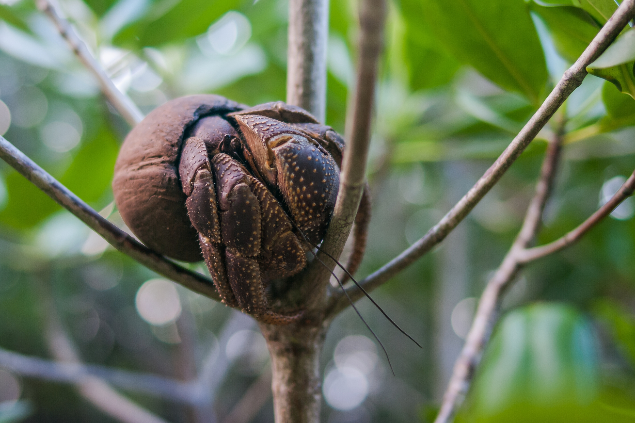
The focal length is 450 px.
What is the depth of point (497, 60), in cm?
21.0
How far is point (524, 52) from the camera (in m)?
0.201
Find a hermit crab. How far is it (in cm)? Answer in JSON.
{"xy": [233, 192], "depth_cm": 13.5}
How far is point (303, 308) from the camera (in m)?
0.153
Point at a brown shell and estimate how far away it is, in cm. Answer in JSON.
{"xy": [160, 175], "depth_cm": 14.8}
